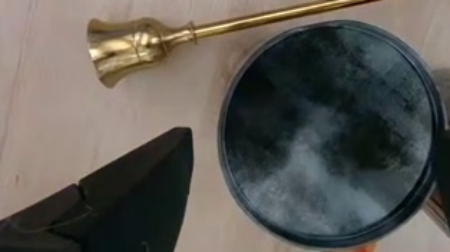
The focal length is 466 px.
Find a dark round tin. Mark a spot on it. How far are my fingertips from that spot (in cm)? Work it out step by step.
Where the fingertips would meet: pixel (311, 149), depth ≈ 11.0 cm
Dark round tin: pixel (331, 129), depth ≈ 15.8 cm
Ahead = object depth - fingertip depth = 15.8 - 11.0 = 4.8 cm
Right of the fingertips ≈ 1.2 cm
Down from the fingertips ≈ 0.2 cm
Total distance = √(ahead² + right² + down²) = √(4.8² + 1.2² + 0.2²) = 5.0 cm
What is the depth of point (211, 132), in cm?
24.3
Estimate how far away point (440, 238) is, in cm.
26.5
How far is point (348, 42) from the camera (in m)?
0.156
